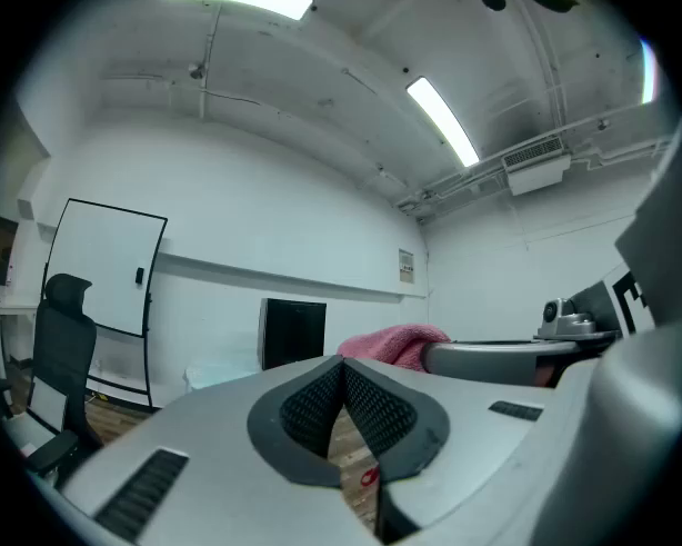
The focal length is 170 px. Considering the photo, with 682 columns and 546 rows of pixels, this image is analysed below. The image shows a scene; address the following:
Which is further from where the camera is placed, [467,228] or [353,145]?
[467,228]

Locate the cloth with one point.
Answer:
(389, 346)

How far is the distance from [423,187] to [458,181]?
594mm

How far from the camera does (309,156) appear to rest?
6.194ft

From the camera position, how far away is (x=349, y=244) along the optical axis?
203.9cm

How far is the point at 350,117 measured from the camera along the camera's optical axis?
1.496m

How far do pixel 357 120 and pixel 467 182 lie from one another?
1900mm

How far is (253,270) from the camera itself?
138.7cm

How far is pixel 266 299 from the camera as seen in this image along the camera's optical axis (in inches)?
40.44

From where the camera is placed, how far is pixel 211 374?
0.727 m

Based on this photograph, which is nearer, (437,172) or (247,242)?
(247,242)

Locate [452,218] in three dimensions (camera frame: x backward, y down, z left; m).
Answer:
(-2.724, -1.029, -2.105)

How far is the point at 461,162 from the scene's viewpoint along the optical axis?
1514mm

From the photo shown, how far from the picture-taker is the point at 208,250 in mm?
1179

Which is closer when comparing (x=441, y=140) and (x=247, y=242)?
(x=247, y=242)

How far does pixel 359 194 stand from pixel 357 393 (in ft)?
8.325

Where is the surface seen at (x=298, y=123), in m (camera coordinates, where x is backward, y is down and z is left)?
(-1.444, -1.631, 0.475)

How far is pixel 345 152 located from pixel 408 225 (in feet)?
5.638
